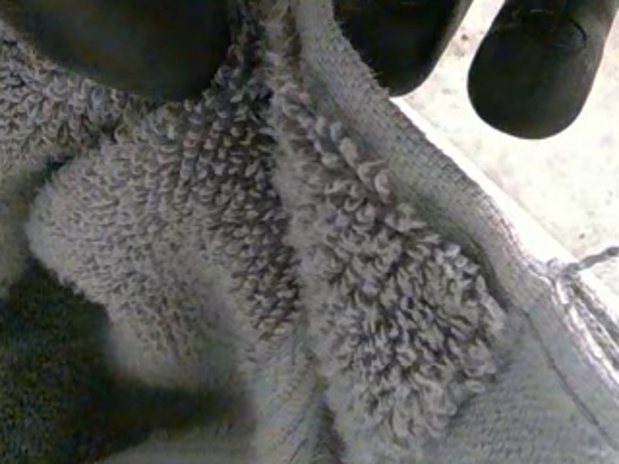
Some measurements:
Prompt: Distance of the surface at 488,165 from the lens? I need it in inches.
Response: 26.3 in from the camera.

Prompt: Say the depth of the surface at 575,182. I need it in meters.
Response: About 0.645 m from the camera.

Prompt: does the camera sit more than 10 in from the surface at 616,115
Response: Yep.

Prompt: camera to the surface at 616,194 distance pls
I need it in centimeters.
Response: 63.5 cm.

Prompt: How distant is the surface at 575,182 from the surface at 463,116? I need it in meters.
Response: They're about 0.108 m apart.

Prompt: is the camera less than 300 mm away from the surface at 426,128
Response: Nope.

